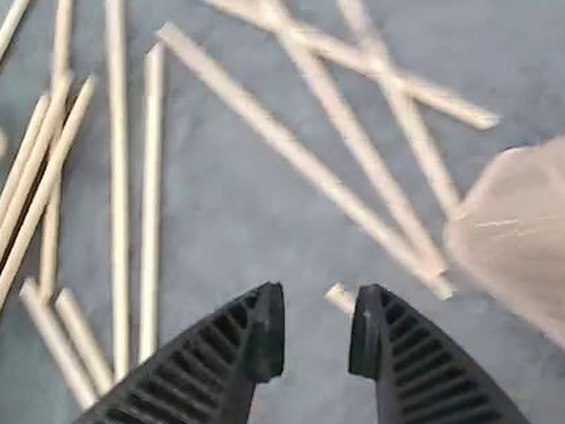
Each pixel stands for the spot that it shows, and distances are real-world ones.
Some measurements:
What is the Euclidean distance between the spot at (69, 194) and the spot at (320, 356)? Round it. Say it as you would aloud.
Answer: six inches
Distance, the spot at (357, 214) to the spot at (329, 421)? Round it. Say it as you would aloud.
Answer: four inches
Please tell me the depth of the spot at (320, 356) as seen from the camera. Round it. Say it as you would aloud.
Answer: twelve inches
Need depth of the spot at (357, 214) from the camera. Round it. Say it as you would aloud.
Answer: twelve inches
Please give distance of the spot at (336, 283) from the spot at (34, 193). Round it. Say it as you would aloud.
Answer: six inches
What is the distance between the camera and the spot at (336, 283)? Round it. Say it as you would aloud.
Answer: twelve inches
What depth does the camera see the spot at (329, 421) at? Round it. Say it as you would aloud.
Answer: twelve inches
